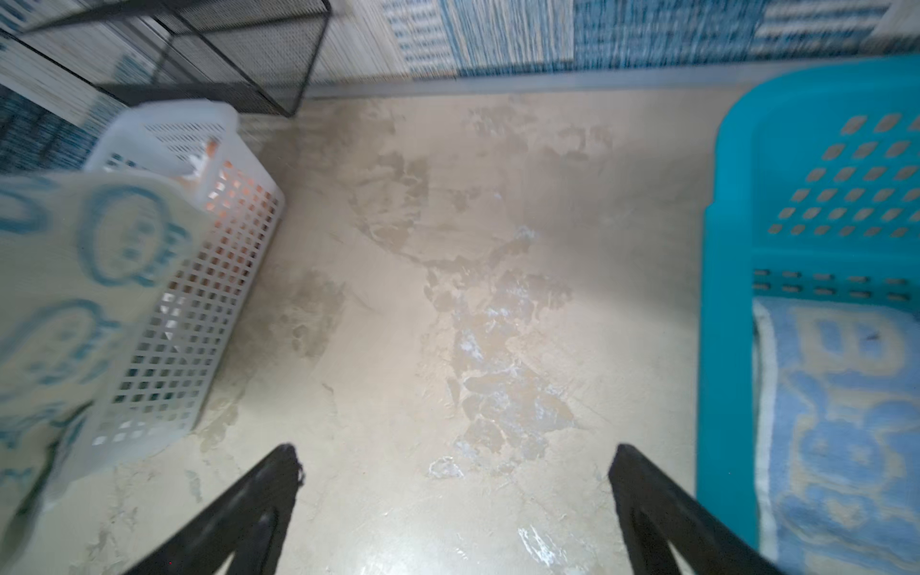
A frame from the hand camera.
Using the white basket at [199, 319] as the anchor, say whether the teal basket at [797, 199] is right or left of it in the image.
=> right
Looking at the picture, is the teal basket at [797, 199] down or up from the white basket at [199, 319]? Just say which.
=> up
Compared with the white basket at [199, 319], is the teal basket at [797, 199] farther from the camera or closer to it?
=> closer
